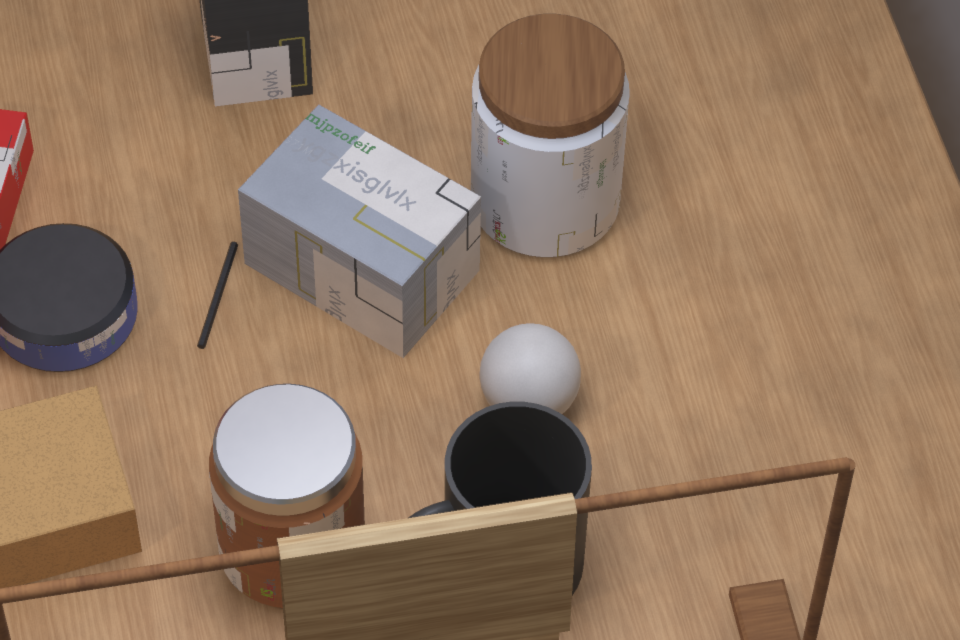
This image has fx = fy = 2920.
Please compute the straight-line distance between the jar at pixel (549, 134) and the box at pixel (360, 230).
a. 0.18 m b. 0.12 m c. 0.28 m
b
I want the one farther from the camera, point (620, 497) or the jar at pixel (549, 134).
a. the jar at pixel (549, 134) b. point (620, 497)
a
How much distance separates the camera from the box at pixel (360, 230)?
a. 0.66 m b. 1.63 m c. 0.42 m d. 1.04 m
b
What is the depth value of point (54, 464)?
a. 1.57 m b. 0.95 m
a
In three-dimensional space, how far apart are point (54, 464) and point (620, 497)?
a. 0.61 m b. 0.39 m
b
